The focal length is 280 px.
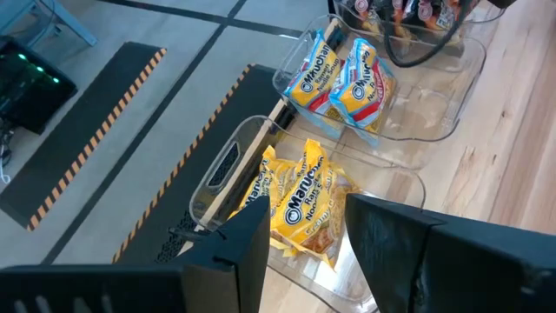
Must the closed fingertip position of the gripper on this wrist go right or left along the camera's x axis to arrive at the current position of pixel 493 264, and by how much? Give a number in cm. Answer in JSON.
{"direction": "right", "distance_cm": 2.2}

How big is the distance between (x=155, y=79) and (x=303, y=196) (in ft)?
7.172

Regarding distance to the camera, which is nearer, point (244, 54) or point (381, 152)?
point (381, 152)

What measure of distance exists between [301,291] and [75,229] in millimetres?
1893

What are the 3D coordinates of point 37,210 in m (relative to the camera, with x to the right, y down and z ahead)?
(-1.633, 0.346, 1.867)

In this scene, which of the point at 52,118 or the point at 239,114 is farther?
the point at 52,118

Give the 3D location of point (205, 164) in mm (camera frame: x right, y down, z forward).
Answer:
(-449, 33, 1683)

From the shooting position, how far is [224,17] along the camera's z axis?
2.290 m

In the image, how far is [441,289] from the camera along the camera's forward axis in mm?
52

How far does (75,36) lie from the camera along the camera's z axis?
278.3cm

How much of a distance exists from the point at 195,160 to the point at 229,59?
81.7cm

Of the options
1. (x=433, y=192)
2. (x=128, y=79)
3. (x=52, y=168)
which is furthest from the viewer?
(x=128, y=79)

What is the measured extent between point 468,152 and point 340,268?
0.249 meters

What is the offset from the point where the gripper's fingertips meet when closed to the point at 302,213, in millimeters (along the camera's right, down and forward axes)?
(17, 47, 236)

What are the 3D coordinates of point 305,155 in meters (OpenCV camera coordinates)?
(0.033, -0.005, 0.374)

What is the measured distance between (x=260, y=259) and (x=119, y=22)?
3.354 metres

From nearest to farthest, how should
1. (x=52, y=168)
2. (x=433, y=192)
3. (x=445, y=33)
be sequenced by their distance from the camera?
(x=433, y=192) < (x=445, y=33) < (x=52, y=168)

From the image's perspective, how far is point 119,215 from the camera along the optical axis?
5.521 feet

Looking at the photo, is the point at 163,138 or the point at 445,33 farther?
the point at 163,138

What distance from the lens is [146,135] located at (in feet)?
6.319

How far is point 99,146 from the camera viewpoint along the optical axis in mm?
2003

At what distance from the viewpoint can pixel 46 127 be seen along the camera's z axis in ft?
7.468

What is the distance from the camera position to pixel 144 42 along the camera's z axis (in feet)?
8.001

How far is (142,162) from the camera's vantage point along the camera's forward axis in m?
1.829

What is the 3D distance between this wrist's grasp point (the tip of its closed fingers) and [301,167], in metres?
0.267

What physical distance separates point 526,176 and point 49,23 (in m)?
3.366

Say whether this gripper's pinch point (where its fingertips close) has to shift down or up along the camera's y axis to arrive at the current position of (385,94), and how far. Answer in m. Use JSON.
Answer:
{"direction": "up", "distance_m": 0.120}
